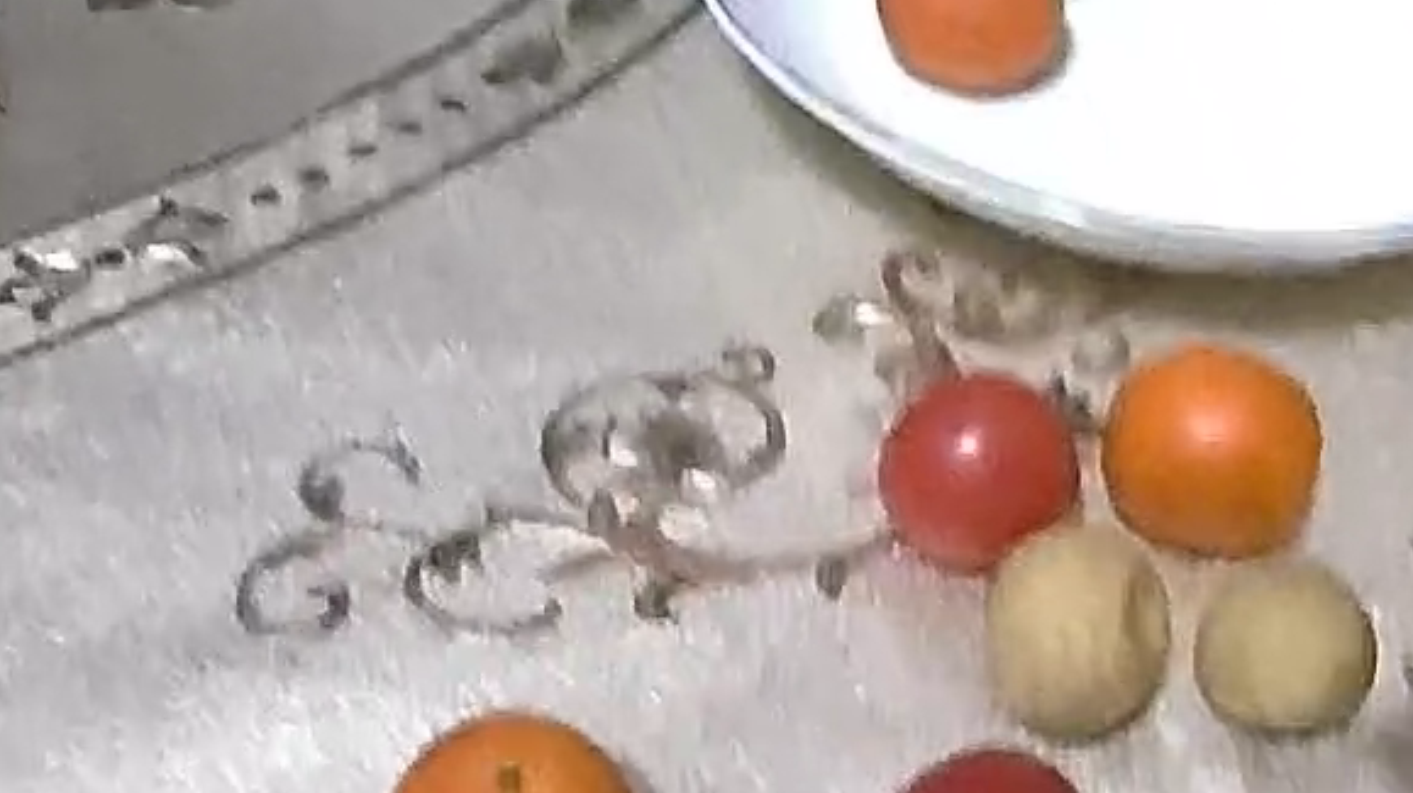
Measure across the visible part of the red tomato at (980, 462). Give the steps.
Real size ≈ 3.0 cm
Edge pixels: (892, 522), (1060, 409)
Apparent size = √((1060 − 892)² + (522 − 409)²) = 202 px
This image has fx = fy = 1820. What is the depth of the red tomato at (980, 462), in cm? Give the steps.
Depth = focal length × real size ÷ apparent size = 1820 × 3.0 ÷ 202 = 27.0 cm
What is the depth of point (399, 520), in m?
0.275
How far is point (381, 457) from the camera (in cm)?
28.3
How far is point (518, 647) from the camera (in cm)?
25.9
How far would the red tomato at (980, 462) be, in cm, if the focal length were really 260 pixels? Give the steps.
Depth = focal length × real size ÷ apparent size = 260 × 3.0 ÷ 202 = 3.9 cm
